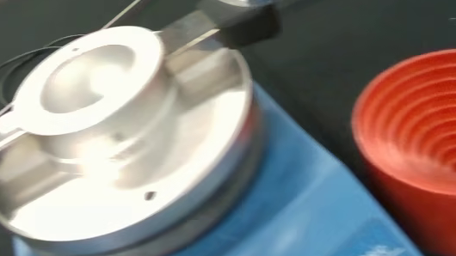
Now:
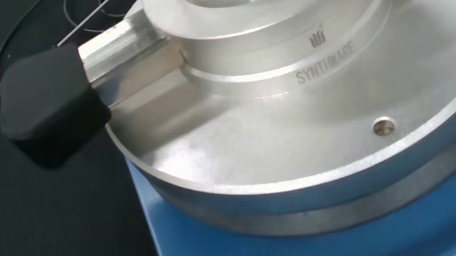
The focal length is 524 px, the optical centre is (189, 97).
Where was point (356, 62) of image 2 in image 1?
[150, 151]
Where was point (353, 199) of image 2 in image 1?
[136, 244]
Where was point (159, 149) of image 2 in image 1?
[16, 210]
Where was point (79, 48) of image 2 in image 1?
out of view
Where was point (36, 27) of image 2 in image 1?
out of view
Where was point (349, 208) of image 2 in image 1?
[136, 250]
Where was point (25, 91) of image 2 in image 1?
out of view
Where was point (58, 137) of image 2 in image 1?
out of view
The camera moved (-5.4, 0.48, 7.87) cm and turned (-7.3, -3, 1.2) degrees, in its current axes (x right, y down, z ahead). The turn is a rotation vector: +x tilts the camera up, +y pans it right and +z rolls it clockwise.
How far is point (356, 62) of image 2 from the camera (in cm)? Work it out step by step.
In image 1: (150, 151)
Lens distortion: small
With the camera's turn undone = (150, 151) rotated by (7.3, 3, -1.2) degrees = (178, 84)
Parallax in x = 178 - 356 = -178 px
Pixels from centre = 178 - 189 = -11 px
Depth = (focal length * move right - pixels from centre * move ahead) / parallax = (524 * (-5.4) - (-11) * 7.87) / (-178) = (-2829.6 - (-86.57)) / (-178) = -2743.03 / (-178) = 15.4 cm
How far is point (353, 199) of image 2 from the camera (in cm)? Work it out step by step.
In image 1: (136, 244)
Lens distortion: small
With the camera's turn undone = (136, 244) rotated by (7.3, 3, -1.2) degrees = (167, 174)
Parallax in x = 167 - 353 = -186 px
Pixels from centre = 167 - 189 = -22 px
Depth = (focal length * move right - pixels from centre * move ahead) / parallax = (524 * (-5.4) - (-22) * 7.87) / (-186) = (-2829.6 - (-173.14)) / (-186) = -2656.46 / (-186) = 14.3 cm
